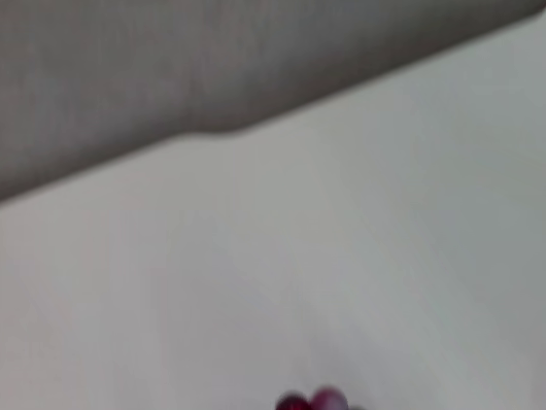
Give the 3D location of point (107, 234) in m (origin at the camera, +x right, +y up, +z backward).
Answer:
(-0.130, -0.023, -0.494)

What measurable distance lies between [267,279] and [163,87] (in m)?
0.22

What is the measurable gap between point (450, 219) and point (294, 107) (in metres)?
0.24

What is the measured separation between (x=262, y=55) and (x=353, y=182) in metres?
0.17

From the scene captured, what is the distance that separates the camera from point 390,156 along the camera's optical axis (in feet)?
1.65

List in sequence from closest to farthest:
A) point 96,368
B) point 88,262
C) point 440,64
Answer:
point 96,368 → point 88,262 → point 440,64

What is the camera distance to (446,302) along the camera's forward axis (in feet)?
1.34

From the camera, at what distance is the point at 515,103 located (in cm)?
52.0

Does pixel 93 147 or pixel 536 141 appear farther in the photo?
pixel 93 147

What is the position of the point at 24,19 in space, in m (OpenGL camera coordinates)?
(-0.189, 0.141, -0.478)

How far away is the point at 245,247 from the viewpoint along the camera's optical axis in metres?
0.46

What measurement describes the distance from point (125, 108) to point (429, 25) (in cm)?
30.5

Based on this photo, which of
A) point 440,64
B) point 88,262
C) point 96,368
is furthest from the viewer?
point 440,64

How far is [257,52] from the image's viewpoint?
57.4cm

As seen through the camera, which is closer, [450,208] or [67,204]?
[450,208]

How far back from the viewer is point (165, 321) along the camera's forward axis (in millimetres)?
431

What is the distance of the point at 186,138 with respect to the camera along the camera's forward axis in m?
0.56

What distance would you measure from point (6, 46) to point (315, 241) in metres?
0.28

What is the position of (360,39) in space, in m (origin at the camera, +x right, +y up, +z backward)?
(0.084, 0.159, -0.603)

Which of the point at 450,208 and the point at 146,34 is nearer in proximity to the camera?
the point at 450,208

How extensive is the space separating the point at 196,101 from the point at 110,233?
6.35 inches

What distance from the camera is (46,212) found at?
521mm

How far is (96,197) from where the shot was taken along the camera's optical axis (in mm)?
523
